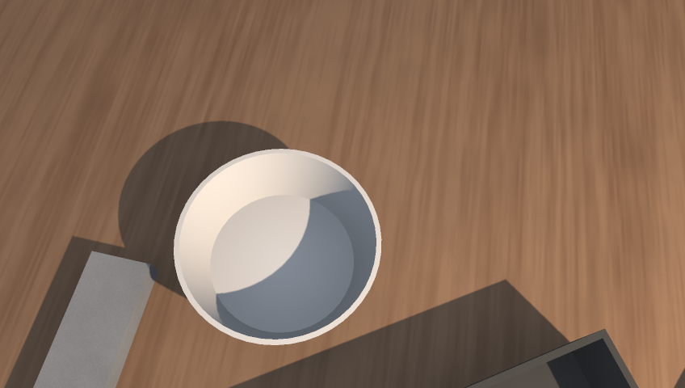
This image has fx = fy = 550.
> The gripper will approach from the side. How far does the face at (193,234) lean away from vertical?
15°
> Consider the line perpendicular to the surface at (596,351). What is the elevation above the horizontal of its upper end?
0°
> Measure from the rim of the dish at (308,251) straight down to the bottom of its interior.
3.5 centimeters
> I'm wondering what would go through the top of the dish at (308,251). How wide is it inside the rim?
9.9 centimeters
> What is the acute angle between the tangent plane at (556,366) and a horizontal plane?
0°
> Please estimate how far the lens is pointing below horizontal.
66°
